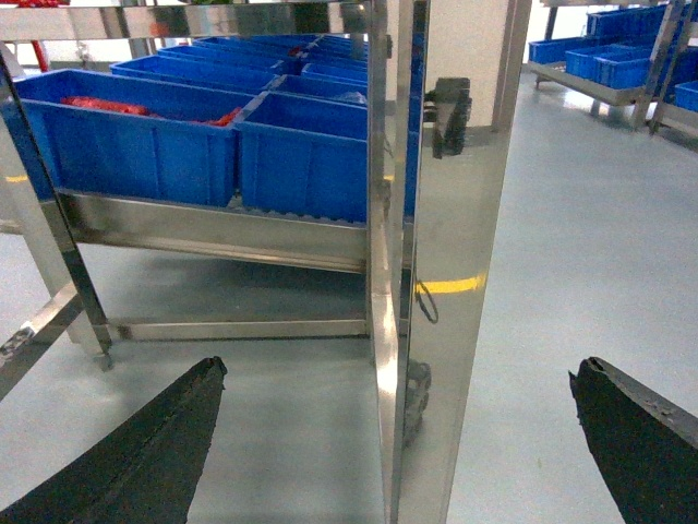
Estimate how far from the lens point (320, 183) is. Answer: roughly 35.0 inches
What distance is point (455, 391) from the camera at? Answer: roughly 10.9 inches
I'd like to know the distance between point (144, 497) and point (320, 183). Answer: roughly 33.2 inches
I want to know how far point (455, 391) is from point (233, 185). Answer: roughly 29.7 inches
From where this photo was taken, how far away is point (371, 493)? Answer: roughly 27.0 inches
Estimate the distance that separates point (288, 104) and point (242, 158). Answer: roughly 13.2 inches
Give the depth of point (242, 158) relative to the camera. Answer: roughly 33.4 inches
